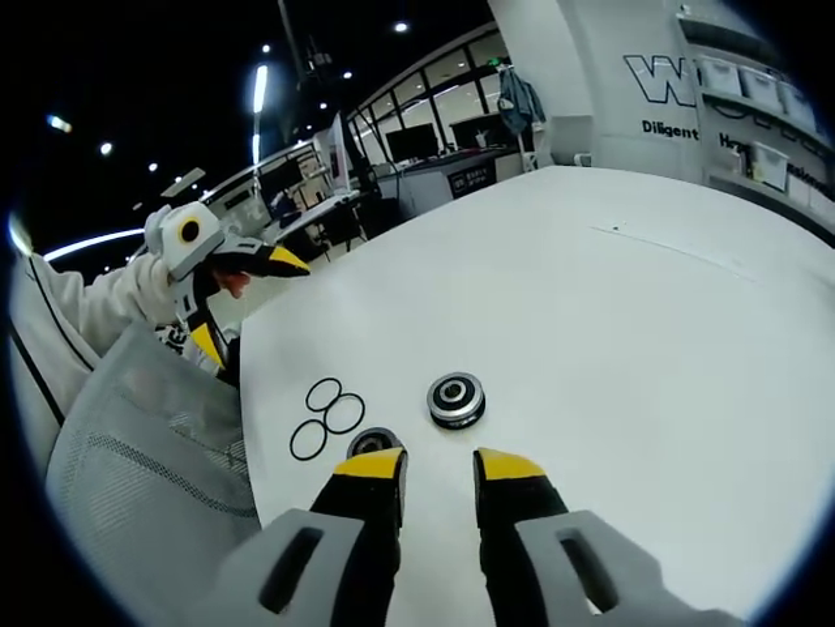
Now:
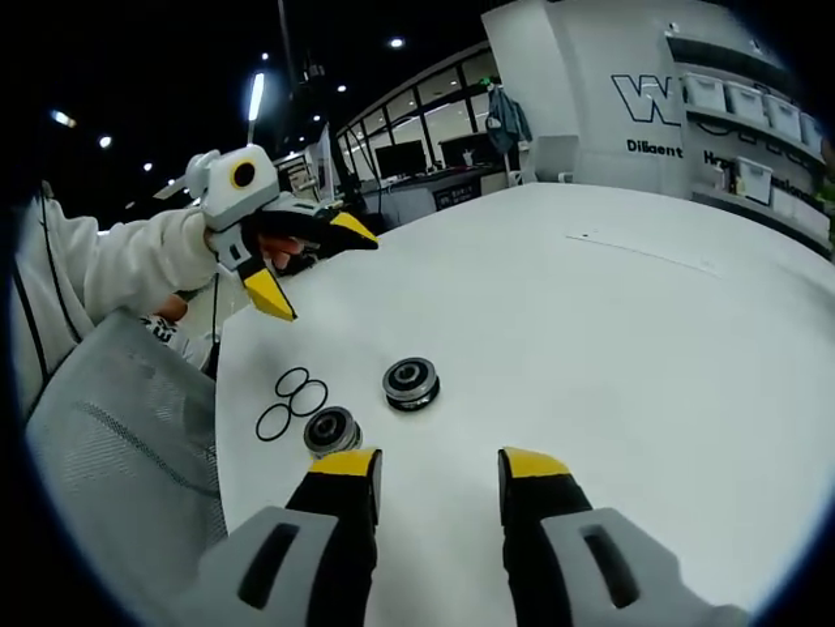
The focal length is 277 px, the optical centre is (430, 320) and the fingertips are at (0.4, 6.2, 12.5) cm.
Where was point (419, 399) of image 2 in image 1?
[466, 418]
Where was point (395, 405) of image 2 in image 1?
[441, 424]
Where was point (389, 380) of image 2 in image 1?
[433, 398]
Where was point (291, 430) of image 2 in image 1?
[329, 449]
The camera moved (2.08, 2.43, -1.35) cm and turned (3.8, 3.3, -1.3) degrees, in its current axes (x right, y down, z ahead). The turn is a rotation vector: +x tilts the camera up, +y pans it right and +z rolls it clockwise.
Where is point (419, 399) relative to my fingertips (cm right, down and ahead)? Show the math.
In image 1: (466, 418)
Lens distortion: too large to triangulate
Depth ≈ 19.3 cm
Right of the camera = (x - centre x) · depth / focal length = (419 - 430) · 19.3 / 277 = -0.8 cm
Down from the camera = (y - centre y) · depth / focal length = (399 - 320) · 19.3 / 277 = 5.5 cm
Offset = (right, down, depth) - fingertips = (-0.8, 5.5, 19.3) - (0.4, 6.2, 12.5) = (-1.2, -0.7, 6.8) cm
If I closed now, would that point be between the fingertips? no
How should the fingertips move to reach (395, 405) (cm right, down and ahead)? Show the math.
In image 1: (441, 424)
Lens distortion: small
With the camera's turn undone = (441, 424) rotated by (-3.8, -3.3, 1.3) degrees = (422, 446)
Disparity in y = 446 - 405 = 41 px
Pixels from centre = 446 - 320 = 126 px
Depth = (focal length · move down - pixels from centre · move ahead) / disparity = (277 · 2.43 - 126 · (-1.35)) / 41 = (673.11 - (-170.1)) / 41 = 843.21 / 41 = 20.6 cm
Right of the camera ≈ -2.7 cm
Down from the camera ≈ 6.6 cm
Offset = (right, down, depth) - fingertips = (-2.7, 6.6, 20.6) - (0.4, 6.2, 12.5) = (-3.1, 0.4, 8.1) cm
If I closed now, would that point be between the fingertips? no
